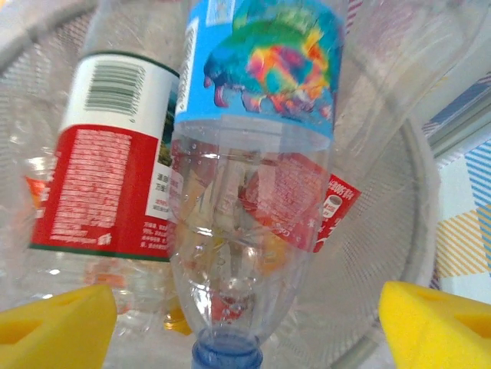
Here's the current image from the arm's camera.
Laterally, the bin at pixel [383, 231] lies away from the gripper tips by nine centimetres to the right.
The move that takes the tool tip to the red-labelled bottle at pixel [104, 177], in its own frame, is six centimetres to the left, two centimetres up and four centimetres forward.
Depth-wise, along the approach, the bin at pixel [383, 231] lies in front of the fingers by nine centimetres.
